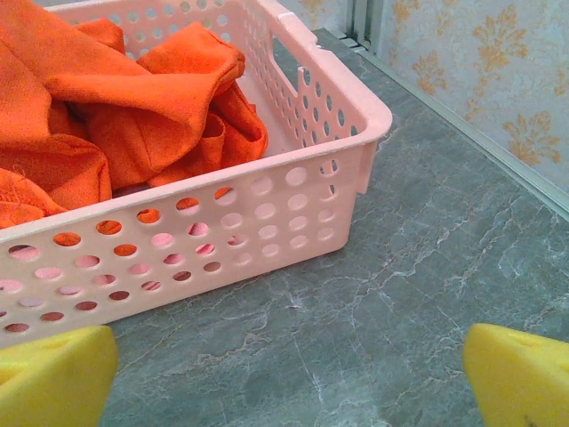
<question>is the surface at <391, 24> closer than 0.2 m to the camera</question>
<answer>no</answer>
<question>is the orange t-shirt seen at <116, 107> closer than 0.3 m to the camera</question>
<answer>yes</answer>
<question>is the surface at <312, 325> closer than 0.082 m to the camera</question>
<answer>no</answer>
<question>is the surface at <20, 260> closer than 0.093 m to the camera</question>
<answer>no</answer>
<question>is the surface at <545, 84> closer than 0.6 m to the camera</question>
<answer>yes</answer>
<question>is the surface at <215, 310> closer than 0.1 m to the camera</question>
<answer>no</answer>
